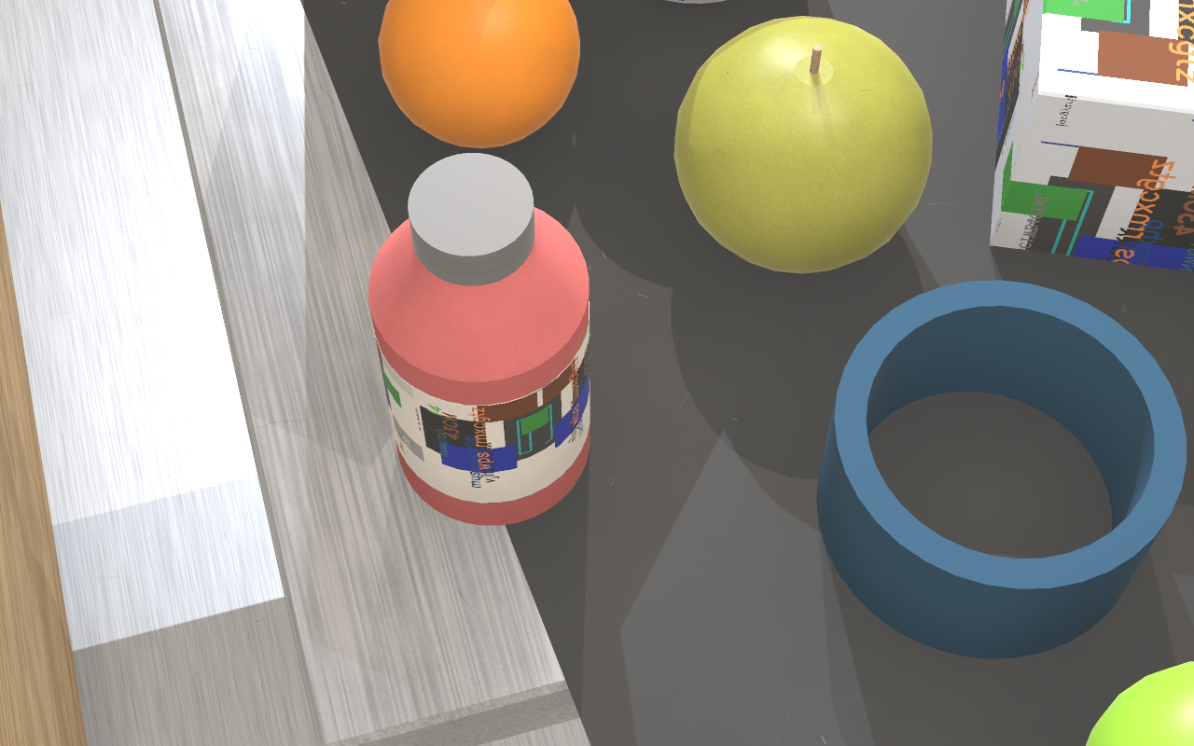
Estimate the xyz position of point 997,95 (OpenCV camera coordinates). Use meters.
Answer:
(0.130, -0.090, 0.625)

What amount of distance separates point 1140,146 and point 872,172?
7.6cm

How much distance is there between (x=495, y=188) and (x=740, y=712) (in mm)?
161

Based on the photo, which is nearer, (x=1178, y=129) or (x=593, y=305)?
(x=1178, y=129)

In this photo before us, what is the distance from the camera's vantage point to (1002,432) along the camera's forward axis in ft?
1.85

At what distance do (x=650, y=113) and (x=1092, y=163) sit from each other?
0.14 m

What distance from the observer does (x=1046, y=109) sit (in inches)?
21.07

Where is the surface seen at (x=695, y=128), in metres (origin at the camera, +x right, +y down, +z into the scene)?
(0.028, -0.070, 0.553)

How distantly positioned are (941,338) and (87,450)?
0.99 metres

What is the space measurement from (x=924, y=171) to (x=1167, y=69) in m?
0.07

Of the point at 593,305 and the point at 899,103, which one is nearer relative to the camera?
the point at 899,103

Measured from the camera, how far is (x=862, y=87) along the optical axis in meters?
0.54

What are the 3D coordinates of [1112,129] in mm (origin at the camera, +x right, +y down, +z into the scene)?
(144, -68, 538)

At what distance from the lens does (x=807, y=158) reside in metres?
0.54

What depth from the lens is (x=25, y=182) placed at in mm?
1529

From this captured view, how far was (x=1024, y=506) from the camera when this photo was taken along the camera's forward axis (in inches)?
21.71

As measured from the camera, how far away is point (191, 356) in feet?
4.75

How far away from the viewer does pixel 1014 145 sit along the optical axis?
0.57 meters

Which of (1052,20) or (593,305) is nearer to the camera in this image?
(1052,20)

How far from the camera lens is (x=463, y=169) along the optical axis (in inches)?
18.25

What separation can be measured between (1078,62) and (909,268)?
0.09 m
